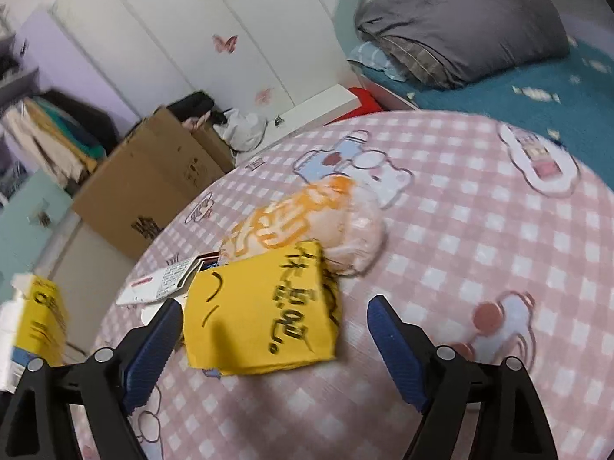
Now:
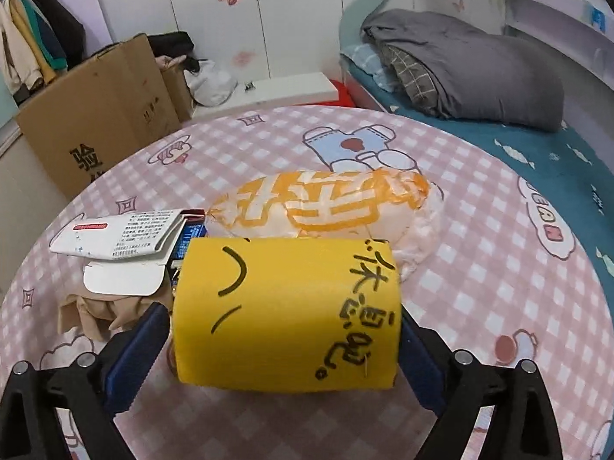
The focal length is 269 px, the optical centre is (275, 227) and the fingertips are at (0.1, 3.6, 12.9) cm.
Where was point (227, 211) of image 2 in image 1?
[228, 248]
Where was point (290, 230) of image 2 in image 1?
[261, 251]
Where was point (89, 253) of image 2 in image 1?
[141, 300]
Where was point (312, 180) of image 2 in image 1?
[272, 209]
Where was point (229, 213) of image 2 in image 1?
[229, 249]
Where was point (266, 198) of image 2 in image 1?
[246, 232]
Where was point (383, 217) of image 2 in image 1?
[313, 223]
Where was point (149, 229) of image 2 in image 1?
[176, 274]
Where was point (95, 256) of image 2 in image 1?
[145, 301]
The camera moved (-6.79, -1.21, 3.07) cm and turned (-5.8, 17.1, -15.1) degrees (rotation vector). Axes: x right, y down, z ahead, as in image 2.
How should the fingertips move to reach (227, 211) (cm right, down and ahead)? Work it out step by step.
Match in image 1: (228, 248)
Lens distortion: small
Without the rotation = (228, 248) rotated by (5.8, -17.1, 15.1) degrees = (138, 196)
Disparity in x = 138 - 227 = -89 px
Pixels from centre = 138 - 275 = -137 px
Depth = (focal length × move right - pixels from centre × move ahead) / disparity = (269 × (-6.79) - (-137) × 3.07) / (-89) = (-1826.51 - (-420.59)) / (-89) = -1405.92 / (-89) = 15.8 cm
Right of the camera = (x - centre x) × depth / focal length = (227 - 275) × 15.8 / 269 = -2.8 cm
Down from the camera = (y - centre y) × depth / focal length = (211 - 227) × 15.8 / 269 = -0.9 cm
From the fingertips = (right, down, depth) - fingertips = (-2.8, -0.9, 15.8) - (0.1, 3.6, 12.9) = (-2.9, -4.5, 2.9) cm
Between the fingers? no
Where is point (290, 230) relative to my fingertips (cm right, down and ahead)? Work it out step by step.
Match in image 1: (261, 251)
Lens distortion: small
Without the rotation = (261, 251) rotated by (5.8, -17.1, 15.1) degrees = (175, 209)
Disparity in x = 175 - 290 = -115 px
Pixels from centre = 175 - 275 = -100 px
Depth = (focal length × move right - pixels from centre × move ahead) / disparity = (269 × (-6.79) - (-100) × 3.07) / (-115) = (-1826.51 - (-307)) / (-115) = -1519.51 / (-115) = 13.2 cm
Right of the camera = (x - centre x) × depth / focal length = (290 - 275) × 13.2 / 269 = 0.7 cm
Down from the camera = (y - centre y) × depth / focal length = (230 - 227) × 13.2 / 269 = 0.1 cm
From the fingertips = (right, down, depth) - fingertips = (0.7, 0.1, 13.2) - (0.1, 3.6, 12.9) = (0.6, -3.5, 0.3) cm
Between the fingers? no
